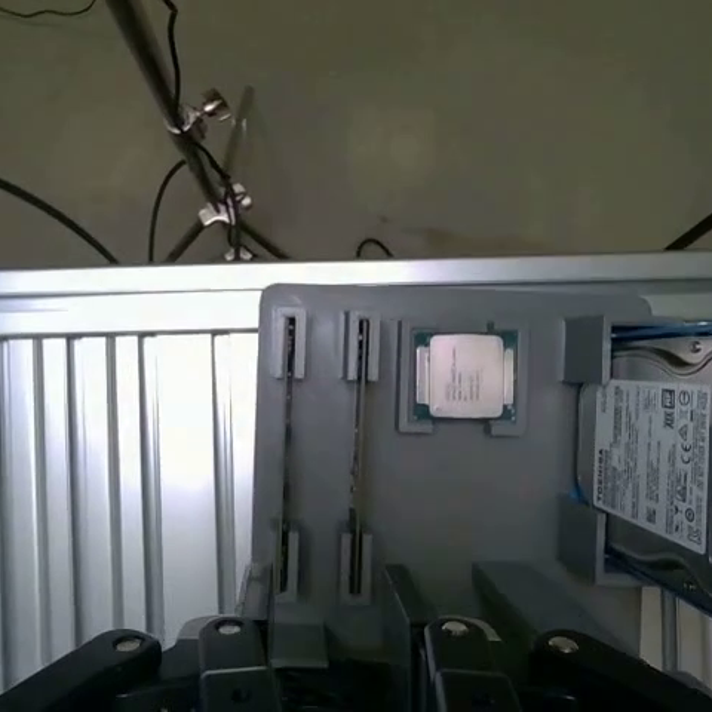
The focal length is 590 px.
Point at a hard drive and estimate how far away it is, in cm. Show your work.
Pixel: (669, 430)
Edge pixels: (666, 338), (666, 586)
Apparent size = 586 - 338 = 248 px
Physical size ≈ 10.0 cm
Distance = focal length × physical size / apparent size = 590 × 10.0 / 248 = 23.8 cm
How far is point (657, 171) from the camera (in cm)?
116.7
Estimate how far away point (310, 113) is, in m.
1.169
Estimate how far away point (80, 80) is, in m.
1.170
